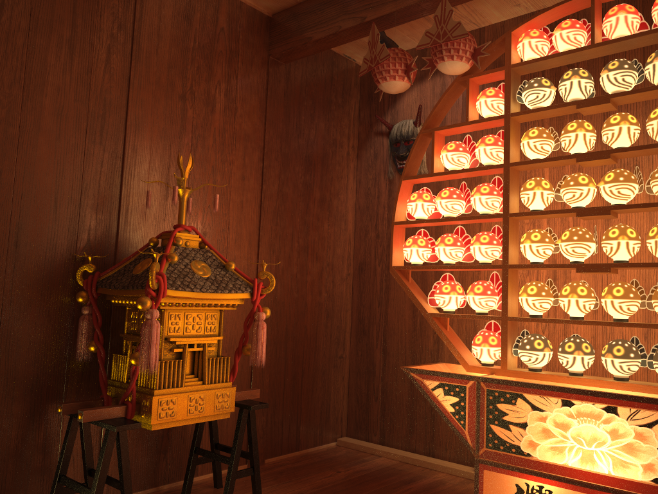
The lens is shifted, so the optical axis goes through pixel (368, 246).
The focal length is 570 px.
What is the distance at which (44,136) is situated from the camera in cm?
231

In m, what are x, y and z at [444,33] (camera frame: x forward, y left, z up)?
(2.38, -0.32, 0.89)

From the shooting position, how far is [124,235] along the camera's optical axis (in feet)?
8.36

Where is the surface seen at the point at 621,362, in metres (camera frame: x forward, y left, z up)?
(2.09, -0.93, -0.42)

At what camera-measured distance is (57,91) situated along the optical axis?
7.72 feet

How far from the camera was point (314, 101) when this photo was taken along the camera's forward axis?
3544 mm

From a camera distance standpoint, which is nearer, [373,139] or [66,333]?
[66,333]

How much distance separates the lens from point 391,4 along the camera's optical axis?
2.72 metres

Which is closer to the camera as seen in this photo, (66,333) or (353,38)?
(66,333)

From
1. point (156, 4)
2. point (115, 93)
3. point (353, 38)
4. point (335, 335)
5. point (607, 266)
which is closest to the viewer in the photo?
point (607, 266)

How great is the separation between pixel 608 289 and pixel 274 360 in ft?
6.10

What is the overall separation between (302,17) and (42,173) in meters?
1.58

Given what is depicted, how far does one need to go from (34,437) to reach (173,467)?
68 centimetres

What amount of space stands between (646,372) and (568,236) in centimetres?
86

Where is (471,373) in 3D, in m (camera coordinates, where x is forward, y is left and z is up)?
(2.70, -0.49, -0.60)

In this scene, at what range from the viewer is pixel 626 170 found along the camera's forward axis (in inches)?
86.0

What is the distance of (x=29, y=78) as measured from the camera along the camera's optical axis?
2.27 m

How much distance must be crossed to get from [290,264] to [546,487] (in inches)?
72.7

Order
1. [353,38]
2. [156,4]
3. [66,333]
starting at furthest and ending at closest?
[353,38], [156,4], [66,333]

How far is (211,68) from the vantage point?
9.69ft

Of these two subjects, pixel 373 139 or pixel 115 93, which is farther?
pixel 373 139

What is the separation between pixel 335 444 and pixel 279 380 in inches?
26.0

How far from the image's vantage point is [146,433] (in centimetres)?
261
